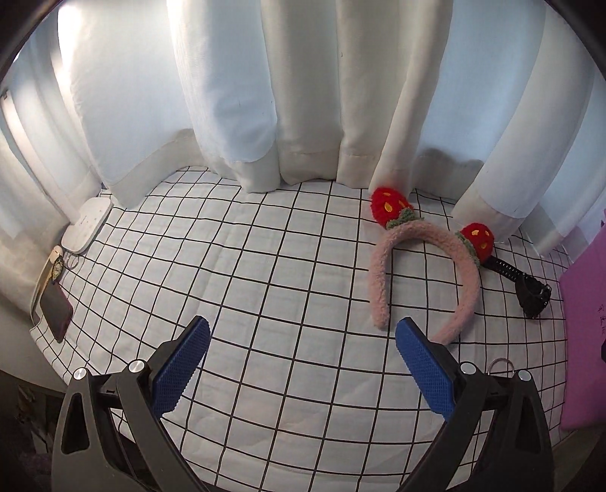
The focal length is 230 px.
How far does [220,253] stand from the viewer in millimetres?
290

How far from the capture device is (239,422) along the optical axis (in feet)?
0.60

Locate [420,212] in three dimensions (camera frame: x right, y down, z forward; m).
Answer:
(0.177, -0.062, 0.318)

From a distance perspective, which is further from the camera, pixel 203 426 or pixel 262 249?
pixel 262 249

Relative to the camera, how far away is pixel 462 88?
0.596 feet

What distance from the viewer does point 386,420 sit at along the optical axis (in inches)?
7.05

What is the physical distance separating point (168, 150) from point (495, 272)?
584 millimetres

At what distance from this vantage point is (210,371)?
8.32 inches

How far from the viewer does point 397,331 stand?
10.9cm

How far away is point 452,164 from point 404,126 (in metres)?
0.14

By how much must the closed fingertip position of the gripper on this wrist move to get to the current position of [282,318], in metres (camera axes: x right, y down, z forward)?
(-0.023, 0.036, 0.113)

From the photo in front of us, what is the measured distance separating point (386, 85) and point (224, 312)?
31.0cm

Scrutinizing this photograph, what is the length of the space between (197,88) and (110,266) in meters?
0.30

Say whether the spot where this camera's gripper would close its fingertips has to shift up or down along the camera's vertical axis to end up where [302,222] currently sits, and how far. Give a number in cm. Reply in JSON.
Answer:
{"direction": "up", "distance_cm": 7.6}

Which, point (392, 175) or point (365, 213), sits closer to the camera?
point (392, 175)

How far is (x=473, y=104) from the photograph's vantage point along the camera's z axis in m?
0.19

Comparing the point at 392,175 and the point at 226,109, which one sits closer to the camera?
the point at 226,109

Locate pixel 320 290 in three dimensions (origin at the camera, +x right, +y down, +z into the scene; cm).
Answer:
(1.9, 4.2, 26.0)

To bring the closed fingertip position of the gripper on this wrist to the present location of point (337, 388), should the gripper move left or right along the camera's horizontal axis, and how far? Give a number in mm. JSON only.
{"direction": "right", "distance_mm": 34}

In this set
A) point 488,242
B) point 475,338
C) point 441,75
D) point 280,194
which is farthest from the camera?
point 280,194

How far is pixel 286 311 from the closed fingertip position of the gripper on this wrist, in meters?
0.12

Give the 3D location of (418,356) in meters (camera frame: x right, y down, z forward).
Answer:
(0.049, 0.044, 0.084)

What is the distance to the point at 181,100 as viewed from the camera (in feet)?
0.90

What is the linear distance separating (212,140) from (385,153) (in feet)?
0.74

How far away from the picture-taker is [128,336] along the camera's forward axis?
226mm

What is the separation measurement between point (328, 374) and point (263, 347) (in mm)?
72

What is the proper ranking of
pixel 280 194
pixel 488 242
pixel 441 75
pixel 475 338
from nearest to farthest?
pixel 441 75 < pixel 475 338 < pixel 488 242 < pixel 280 194
